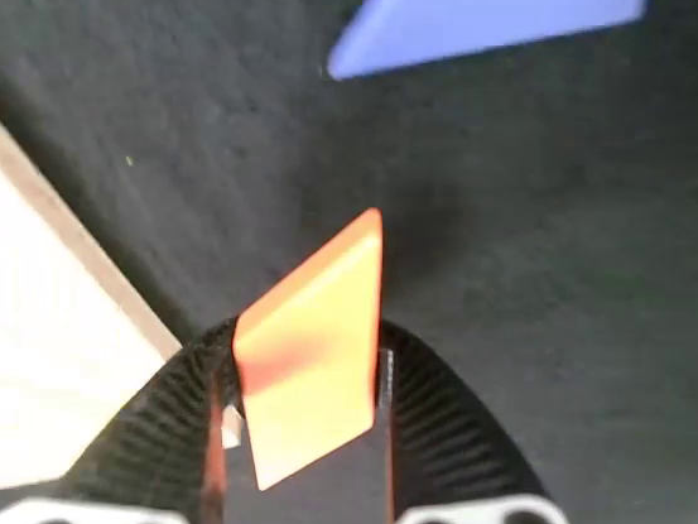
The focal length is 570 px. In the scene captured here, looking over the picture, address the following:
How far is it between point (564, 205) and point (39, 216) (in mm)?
114

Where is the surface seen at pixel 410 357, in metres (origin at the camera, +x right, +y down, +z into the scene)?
(0.013, 0.020, 0.119)

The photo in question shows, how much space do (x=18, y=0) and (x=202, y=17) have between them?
3.2 cm

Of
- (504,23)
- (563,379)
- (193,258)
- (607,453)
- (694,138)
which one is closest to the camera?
(504,23)

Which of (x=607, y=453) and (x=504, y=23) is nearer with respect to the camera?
(x=504, y=23)

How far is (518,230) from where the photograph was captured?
129mm

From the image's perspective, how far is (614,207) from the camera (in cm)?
12.4

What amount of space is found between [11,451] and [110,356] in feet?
0.24

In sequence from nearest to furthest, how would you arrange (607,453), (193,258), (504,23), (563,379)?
(504,23) → (193,258) → (563,379) → (607,453)

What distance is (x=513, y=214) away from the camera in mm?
126

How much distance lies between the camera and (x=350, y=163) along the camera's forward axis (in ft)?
0.39

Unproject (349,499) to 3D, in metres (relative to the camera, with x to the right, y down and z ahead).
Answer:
(0.000, 0.090, 0.215)

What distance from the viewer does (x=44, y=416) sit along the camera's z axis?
0.585 ft

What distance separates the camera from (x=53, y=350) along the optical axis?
15.6 centimetres

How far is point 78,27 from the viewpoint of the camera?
10.3 cm

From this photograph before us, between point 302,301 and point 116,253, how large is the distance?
0.178 feet

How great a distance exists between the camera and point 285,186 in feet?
0.40

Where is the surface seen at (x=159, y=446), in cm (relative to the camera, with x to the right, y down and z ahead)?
(-3.1, 3.0, 9.2)

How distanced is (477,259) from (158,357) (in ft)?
0.29

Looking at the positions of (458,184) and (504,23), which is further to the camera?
(458,184)

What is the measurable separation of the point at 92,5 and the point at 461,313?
10.5 cm

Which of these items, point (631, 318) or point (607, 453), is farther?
point (607, 453)

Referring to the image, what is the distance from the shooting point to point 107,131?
11.6 cm
